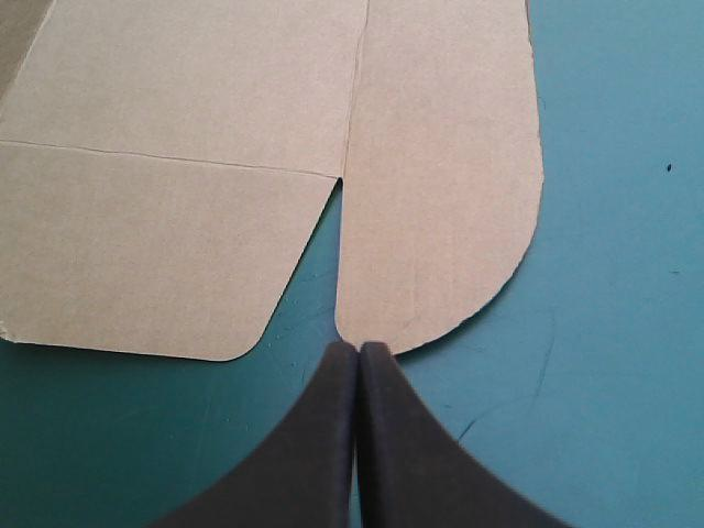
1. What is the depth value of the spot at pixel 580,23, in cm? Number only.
31.0
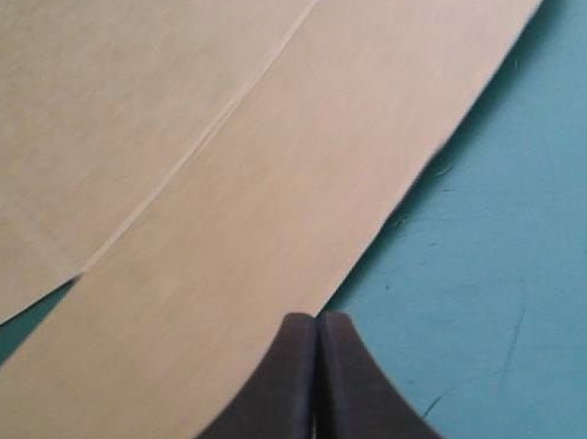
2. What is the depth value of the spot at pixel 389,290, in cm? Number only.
24.1
